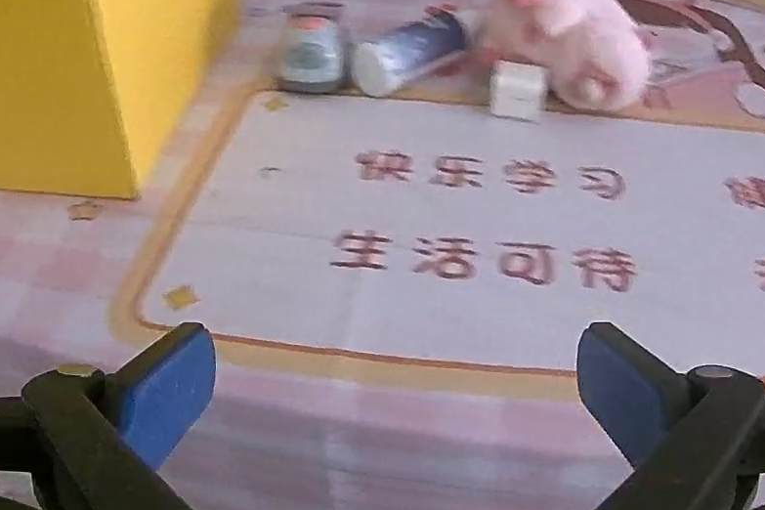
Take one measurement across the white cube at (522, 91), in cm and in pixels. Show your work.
Actual size ~ 3.3 cm
Edges: (488, 87), (546, 95)
Size in the image = sqrt((546 - 488)**2 + (95 - 87)**2) = 59 px
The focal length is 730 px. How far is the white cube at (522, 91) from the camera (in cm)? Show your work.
Depth = focal length * actual size / size in the image = 730 * 3.3 / 59 = 40.8 cm
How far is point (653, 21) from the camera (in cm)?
53.0
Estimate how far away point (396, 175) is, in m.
0.373
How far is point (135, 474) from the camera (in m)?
0.066
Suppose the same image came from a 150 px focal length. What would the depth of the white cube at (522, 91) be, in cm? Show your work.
Depth = focal length * actual size / size in the image = 150 * 3.3 / 59 = 8.4 cm
